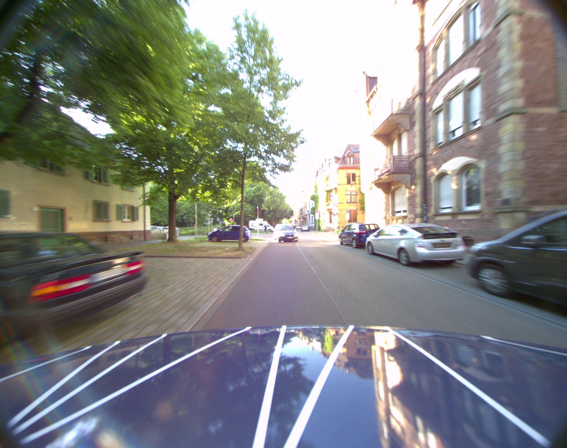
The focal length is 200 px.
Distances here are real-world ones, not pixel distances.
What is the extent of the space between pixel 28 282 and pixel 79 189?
50.8ft

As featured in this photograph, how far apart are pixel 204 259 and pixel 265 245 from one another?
7.25m

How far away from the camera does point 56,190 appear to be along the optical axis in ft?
39.0

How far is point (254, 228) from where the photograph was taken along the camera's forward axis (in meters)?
43.2

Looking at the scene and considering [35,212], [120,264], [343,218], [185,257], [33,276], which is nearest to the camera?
[33,276]

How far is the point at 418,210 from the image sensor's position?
451 inches

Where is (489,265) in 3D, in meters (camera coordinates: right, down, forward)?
(4.18, 0.81, 4.07)

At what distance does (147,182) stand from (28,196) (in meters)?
5.42

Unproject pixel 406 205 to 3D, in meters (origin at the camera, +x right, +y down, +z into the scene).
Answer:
(7.87, -1.34, 12.88)

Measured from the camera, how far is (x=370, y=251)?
9.61 m

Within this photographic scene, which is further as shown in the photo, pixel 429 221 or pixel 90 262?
pixel 429 221

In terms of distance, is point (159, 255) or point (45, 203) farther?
point (45, 203)

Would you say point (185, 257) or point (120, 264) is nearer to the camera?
point (120, 264)

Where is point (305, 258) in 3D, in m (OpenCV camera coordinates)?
(0.98, 1.55, 9.61)

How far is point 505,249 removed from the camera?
3.81 m

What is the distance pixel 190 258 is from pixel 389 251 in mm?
8780

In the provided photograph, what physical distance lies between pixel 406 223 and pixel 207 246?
13.8m

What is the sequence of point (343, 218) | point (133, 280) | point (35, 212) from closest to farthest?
1. point (133, 280)
2. point (35, 212)
3. point (343, 218)

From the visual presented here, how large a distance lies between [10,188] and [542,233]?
753 inches

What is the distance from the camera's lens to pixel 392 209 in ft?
46.9

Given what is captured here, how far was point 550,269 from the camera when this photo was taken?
3167 mm

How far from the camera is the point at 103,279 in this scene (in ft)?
9.85

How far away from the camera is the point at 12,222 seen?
32.5 ft
